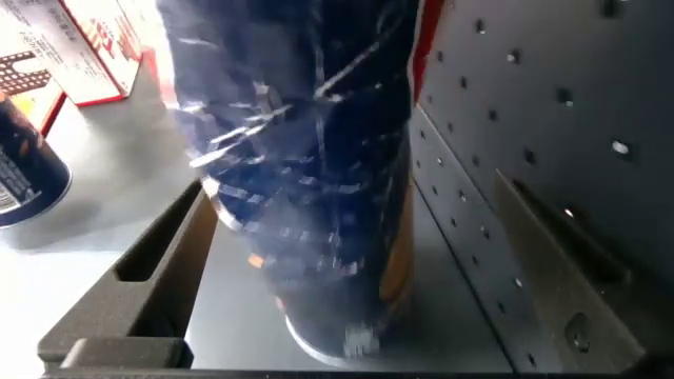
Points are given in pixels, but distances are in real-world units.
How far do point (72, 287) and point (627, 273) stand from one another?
262 mm

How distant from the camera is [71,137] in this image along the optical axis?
0.294m

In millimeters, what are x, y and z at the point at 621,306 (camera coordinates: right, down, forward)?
(58, 24, 70)

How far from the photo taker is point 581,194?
0.096 m

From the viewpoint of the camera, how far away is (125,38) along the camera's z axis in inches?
13.48

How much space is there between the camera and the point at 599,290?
0.240 feet

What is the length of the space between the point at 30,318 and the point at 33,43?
213 mm

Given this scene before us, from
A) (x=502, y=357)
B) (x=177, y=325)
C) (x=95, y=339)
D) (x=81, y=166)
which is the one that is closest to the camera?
(x=95, y=339)

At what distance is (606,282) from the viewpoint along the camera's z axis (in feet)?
0.251

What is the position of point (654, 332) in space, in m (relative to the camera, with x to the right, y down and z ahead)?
(0.061, 0.027, 0.065)

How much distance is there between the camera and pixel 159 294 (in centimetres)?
7.7

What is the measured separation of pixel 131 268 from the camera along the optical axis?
81 millimetres

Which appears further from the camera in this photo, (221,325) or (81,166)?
(81,166)

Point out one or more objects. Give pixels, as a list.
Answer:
- can (305, 167)

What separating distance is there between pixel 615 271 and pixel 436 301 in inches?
4.80

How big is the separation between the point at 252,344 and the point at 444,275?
116mm

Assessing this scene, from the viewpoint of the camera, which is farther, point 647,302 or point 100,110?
point 100,110

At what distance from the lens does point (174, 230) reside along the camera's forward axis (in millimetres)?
95
